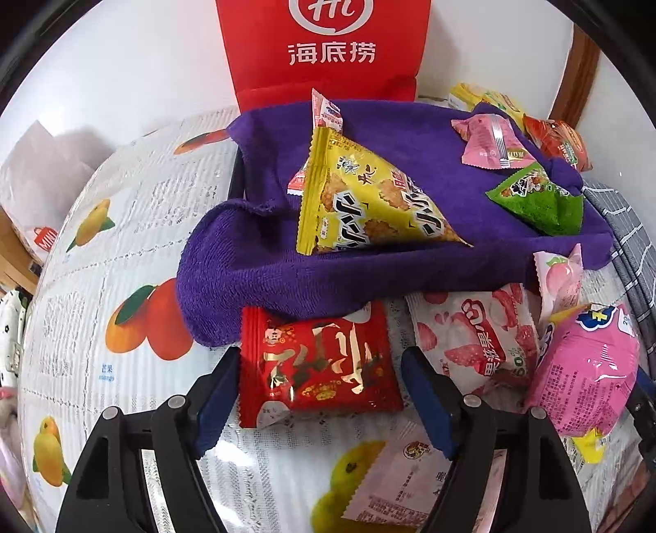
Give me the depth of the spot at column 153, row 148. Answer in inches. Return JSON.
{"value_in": 10.1}
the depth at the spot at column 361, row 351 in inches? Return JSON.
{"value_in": 4.0}
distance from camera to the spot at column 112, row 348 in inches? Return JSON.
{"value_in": 4.7}
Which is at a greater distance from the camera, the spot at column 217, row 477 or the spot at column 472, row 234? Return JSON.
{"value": "spot at column 472, row 234"}
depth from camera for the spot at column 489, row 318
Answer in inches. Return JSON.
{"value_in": 4.4}
